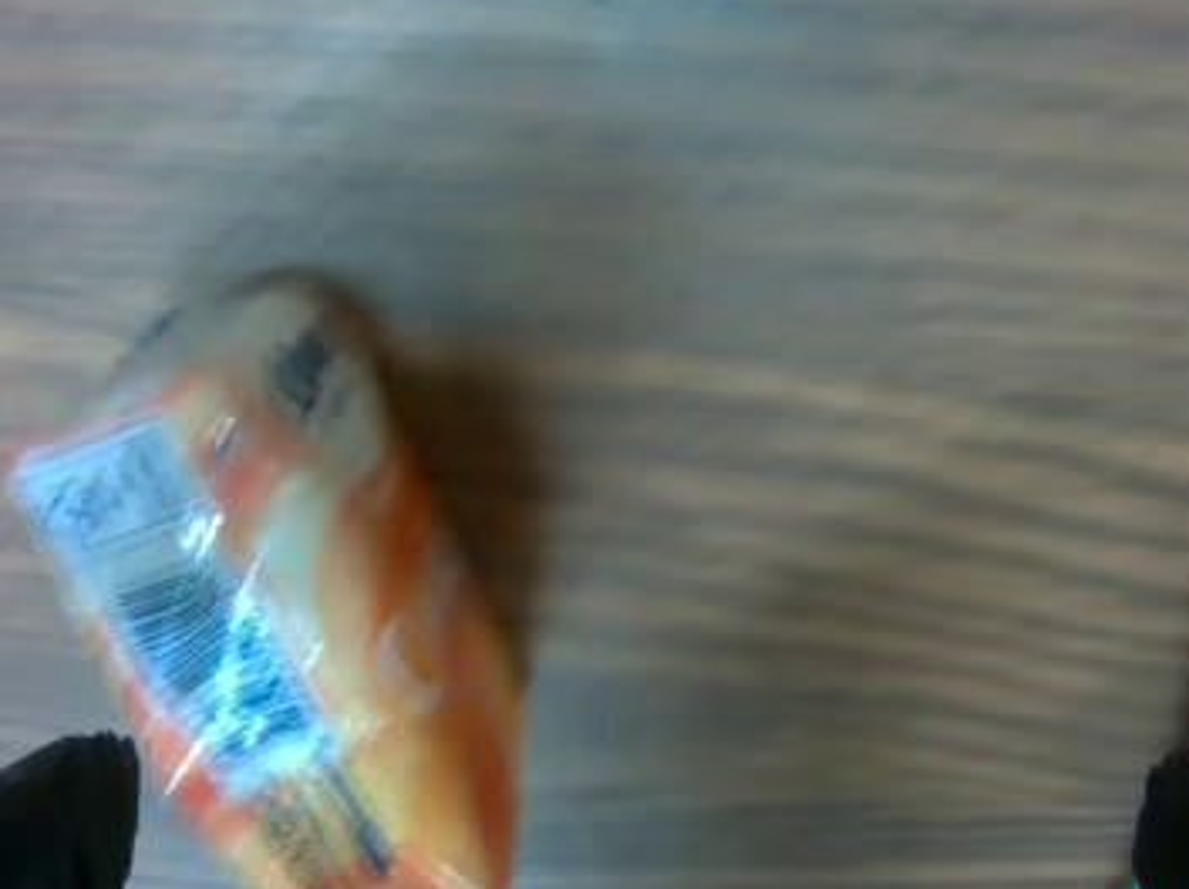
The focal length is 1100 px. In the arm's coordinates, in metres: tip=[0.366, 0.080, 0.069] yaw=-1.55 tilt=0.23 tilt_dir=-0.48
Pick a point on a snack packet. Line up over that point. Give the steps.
Snack packet: at (267, 594)
Going straight down, the gripper lands at: (584, 516)
Error right in the image ≈ -0.036 m
Error up in the image ≈ 0.011 m, after correcting for the viewing angle (in raw pixels, the point is below the landing spot)
Image right, in the arm's axes = (cos(yaw), sin(yaw)) = (cos(-1.55), sin(-1.55)) = (0.021, -1.000)
Image up, in the arm's axes = (-sin(yaw), cos(yaw)) = (1.000, 0.021)
Move = error right * image right + error up * image up = -0.036 * (0.021, -1.000) + 0.011 * (1.000, 0.021) = (0.010, 0.036) m
Goal = tip + move = (0.366, 0.080) + (0.010, 0.036) = (0.376, 0.116) m
Distance to move = sqrt(0.010^2 + 0.036^2) = 0.037 m
Lined up already (within 0.02 m)? 0.037 >= 0.02, so no
